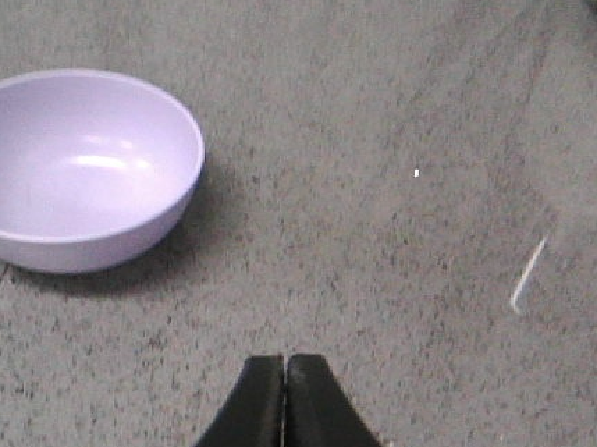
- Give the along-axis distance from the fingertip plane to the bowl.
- About 29 cm along the axis.
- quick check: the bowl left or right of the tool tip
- The answer is left.
